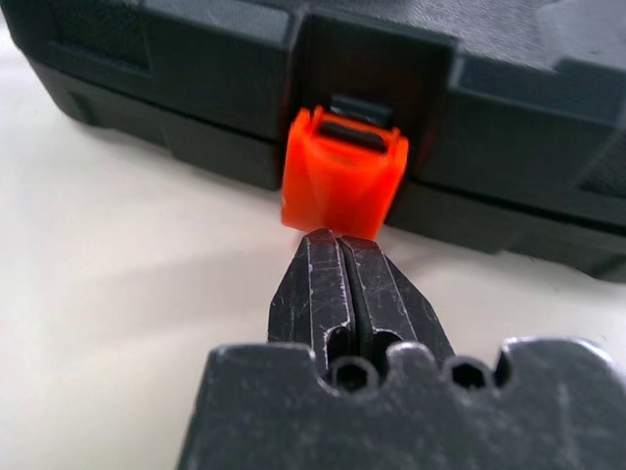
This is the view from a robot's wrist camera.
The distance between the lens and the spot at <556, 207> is 3.7 inches.
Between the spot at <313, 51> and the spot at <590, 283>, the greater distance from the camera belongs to the spot at <590, 283>.
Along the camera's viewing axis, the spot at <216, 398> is 1.9 inches out.
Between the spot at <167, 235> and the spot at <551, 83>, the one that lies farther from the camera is the spot at <167, 235>.
